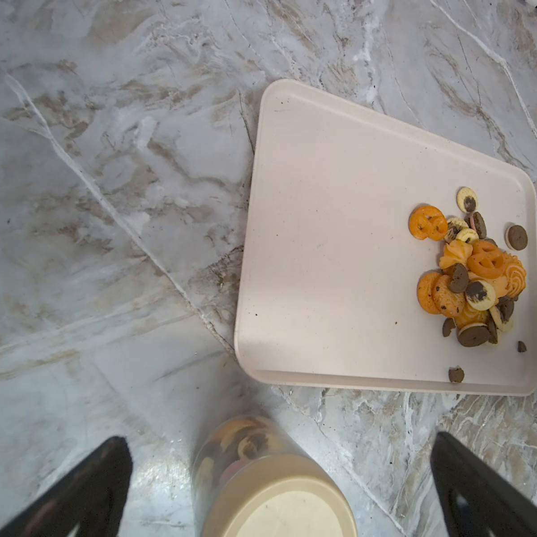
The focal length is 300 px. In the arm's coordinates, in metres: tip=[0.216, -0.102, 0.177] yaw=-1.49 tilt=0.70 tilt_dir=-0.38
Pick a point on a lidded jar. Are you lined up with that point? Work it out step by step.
Lidded jar: at (276, 492)
Where the gripper would land, going straight down: (211, 374)
Gap right in the picture ≈ 0.018 m
Gap up in the picture ≈ -0.040 m
Picture right, in the arm's axes = (cos(yaw), sin(yaw)) = (cos(-1.49), sin(-1.49)) = (0.081, -0.997)
Picture up, in the arm's axes = (-sin(yaw), cos(yaw)) = (0.997, 0.081)
Move = gap right × picture right + gap up × picture up = 0.018 × (0.081, -0.997) + (-0.040) × (0.997, 0.081) = (-0.038, -0.021) m
Target = tip + move = (0.216, -0.102) + (-0.038, -0.021) = (0.178, -0.123) m
Distance to move = √((-0.038)² + (-0.021)²) = 0.043 m
Lined up (within 0.02 m)? 0.043 ≥ 0.02, so no
